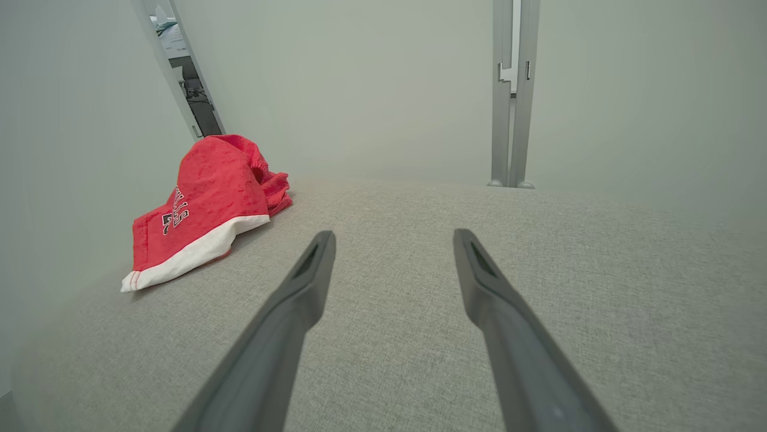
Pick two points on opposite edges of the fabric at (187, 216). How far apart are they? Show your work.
Real size: about 21.9 cm
Edges: (133, 258), (263, 158)
Size in the image = sqrt((263 - 133)^2 + (258 - 158)^2) = 164 px
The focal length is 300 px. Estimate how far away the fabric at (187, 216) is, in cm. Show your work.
Depth = focal length * real size / size in the image = 300 * 21.9 / 164 = 40.1 cm
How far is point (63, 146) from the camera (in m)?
0.63
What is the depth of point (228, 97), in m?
1.01
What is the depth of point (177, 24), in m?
0.95
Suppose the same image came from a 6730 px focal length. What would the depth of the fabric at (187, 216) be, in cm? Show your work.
Depth = focal length * real size / size in the image = 6730 * 21.9 / 164 = 898.7 cm
